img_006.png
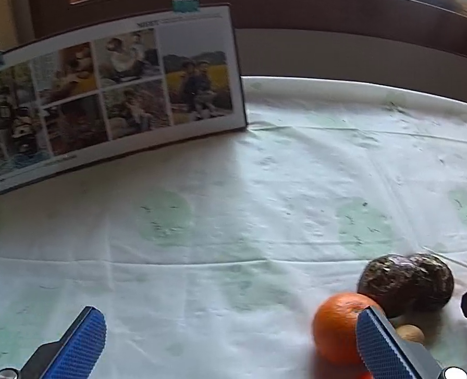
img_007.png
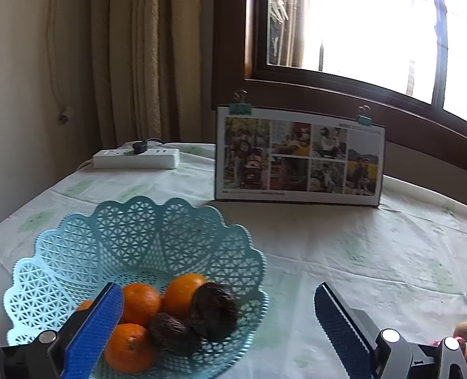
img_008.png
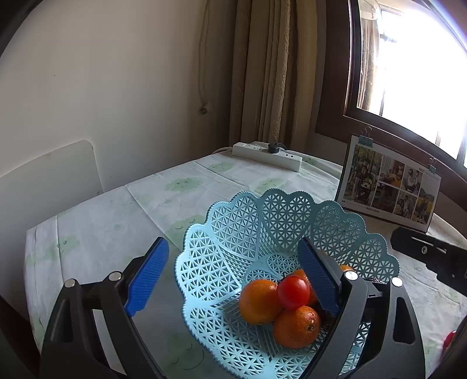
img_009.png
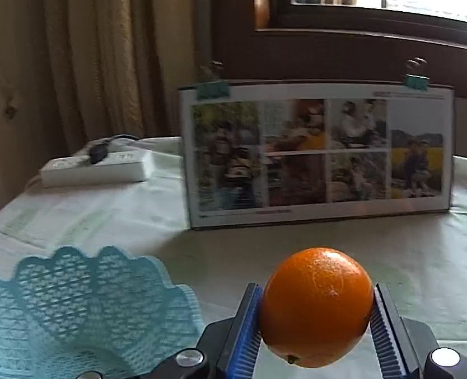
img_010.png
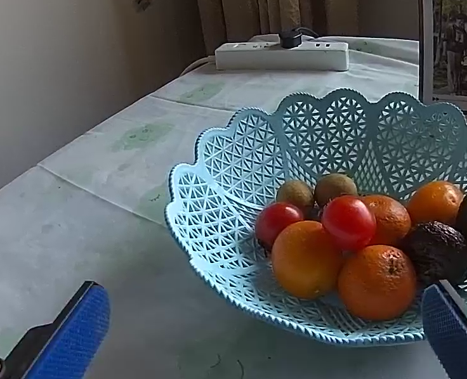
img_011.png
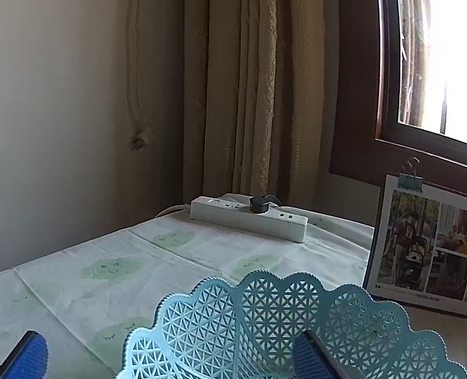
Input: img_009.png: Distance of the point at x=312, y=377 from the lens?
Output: Somewhere near 19.3 cm.
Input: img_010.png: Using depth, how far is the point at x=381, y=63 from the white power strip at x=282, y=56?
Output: I'd say 13.9 cm.
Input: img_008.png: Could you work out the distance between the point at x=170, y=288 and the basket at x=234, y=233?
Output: About 9.0 cm apart.
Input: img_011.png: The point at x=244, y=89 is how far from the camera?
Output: Maybe 75.9 cm.
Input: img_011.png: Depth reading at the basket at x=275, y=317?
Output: I'd say 23.6 cm.
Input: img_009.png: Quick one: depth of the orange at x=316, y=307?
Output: 9.2 cm.
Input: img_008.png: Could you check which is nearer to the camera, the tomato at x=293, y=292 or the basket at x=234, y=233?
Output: Should be the tomato.
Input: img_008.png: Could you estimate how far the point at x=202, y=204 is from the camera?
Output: Roughly 27.8 cm from the viewpoint.
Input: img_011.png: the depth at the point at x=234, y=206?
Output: 50.9 cm.
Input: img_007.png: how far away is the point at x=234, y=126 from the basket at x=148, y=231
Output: Around 19.6 cm, point to point.
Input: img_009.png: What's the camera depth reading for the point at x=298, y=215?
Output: The point at x=298, y=215 sits about 34.6 cm away.
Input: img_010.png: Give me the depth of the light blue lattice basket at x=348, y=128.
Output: It's about 28.5 cm away.
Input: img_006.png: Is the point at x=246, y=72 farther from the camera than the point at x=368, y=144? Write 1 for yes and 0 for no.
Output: 1
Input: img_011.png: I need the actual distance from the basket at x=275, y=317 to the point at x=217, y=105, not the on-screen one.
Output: I get 65.5 cm.
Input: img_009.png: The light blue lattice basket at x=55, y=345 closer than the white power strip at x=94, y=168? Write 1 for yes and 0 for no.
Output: 1
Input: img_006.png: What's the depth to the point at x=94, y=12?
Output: The camera is 60.2 cm from the point at x=94, y=12.
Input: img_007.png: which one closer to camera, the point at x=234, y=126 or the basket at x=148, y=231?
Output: The basket at x=148, y=231 is closer.
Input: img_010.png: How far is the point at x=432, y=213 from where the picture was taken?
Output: The point at x=432, y=213 sits about 19.4 cm away.
